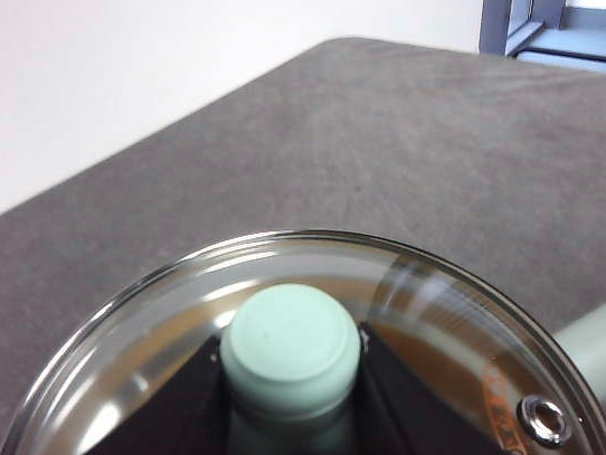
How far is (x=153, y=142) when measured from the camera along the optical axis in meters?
0.620

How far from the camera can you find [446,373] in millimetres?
151

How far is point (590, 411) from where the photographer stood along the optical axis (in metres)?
0.141

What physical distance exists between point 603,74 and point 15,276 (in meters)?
0.702

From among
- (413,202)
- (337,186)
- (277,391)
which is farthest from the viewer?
(337,186)

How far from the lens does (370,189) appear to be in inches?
19.56

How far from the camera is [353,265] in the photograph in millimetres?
174

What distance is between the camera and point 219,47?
0.670 meters

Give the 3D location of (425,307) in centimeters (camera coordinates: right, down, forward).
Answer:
(3.9, 2.6, 16.4)

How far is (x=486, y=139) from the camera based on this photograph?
21.61 inches

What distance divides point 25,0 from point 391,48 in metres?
0.511

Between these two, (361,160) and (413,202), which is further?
(361,160)

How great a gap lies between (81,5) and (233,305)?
46.9 centimetres

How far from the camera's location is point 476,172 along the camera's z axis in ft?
1.642

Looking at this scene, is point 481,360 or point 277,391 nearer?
point 277,391

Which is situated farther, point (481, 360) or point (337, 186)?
point (337, 186)

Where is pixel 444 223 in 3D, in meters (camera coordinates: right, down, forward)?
(0.123, -0.004, 0.446)

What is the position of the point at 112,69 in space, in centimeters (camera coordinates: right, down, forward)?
(-21.2, -17.6, 56.1)

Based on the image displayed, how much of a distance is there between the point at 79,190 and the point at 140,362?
1.450 ft

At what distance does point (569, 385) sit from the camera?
146 millimetres

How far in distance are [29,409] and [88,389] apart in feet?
0.053

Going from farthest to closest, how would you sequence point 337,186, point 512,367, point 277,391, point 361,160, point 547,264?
1. point 361,160
2. point 337,186
3. point 547,264
4. point 512,367
5. point 277,391

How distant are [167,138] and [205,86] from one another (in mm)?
99
